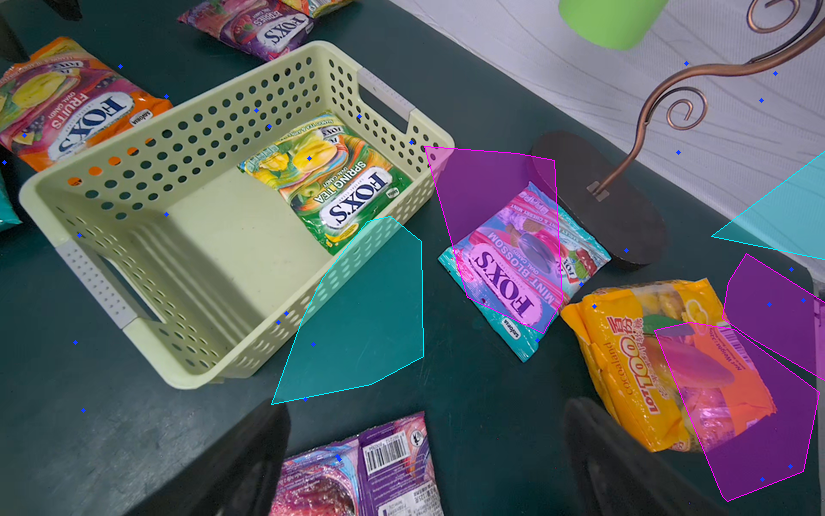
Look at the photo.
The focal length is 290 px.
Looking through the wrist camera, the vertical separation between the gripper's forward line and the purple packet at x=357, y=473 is 16.2 cm down.
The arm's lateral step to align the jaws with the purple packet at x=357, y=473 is 5.3 cm left.
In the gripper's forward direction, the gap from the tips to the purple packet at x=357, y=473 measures 6.9 cm.
